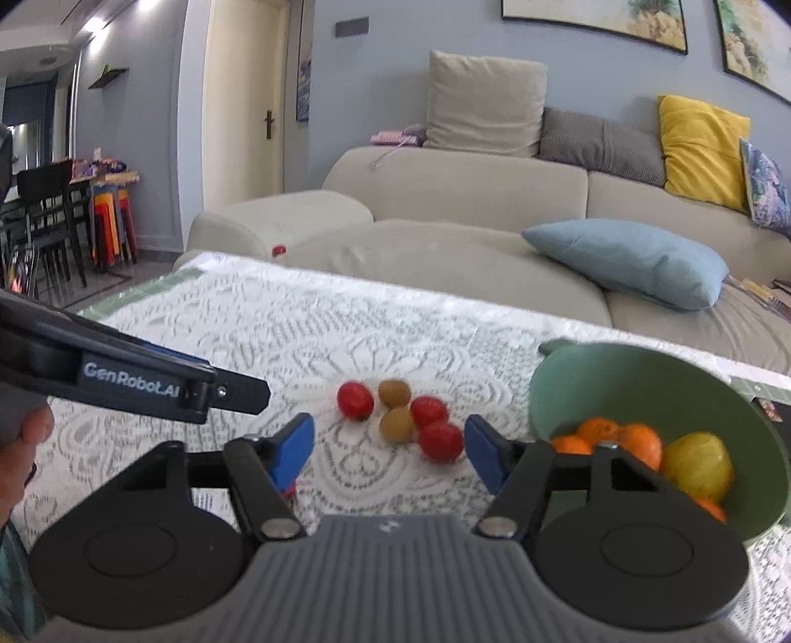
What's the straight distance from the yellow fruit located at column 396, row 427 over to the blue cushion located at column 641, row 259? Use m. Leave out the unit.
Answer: 0.607
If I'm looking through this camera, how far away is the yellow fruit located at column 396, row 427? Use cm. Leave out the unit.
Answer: 26.9
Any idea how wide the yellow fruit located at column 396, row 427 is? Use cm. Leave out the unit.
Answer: 2.6
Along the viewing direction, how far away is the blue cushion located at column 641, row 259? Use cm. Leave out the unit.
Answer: 58.2
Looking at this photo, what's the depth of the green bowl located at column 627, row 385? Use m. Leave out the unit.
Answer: 0.255
